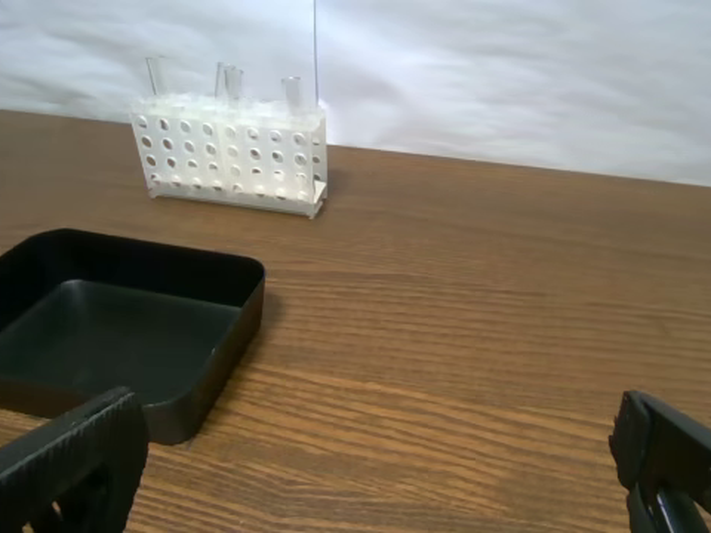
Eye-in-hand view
(1) What is the depth value of the point at (376, 179), in cm? No need to be exact.
Solution: 55 cm
(2) Figure out the depth difference between the white backdrop at (575, 74) and the closer point at (652, 301)
(in cm) No need to be exact.
Solution: 14 cm
(3) Estimate the camera's range to the point at (676, 264). (in cm) No need to be exact.
Solution: 42 cm
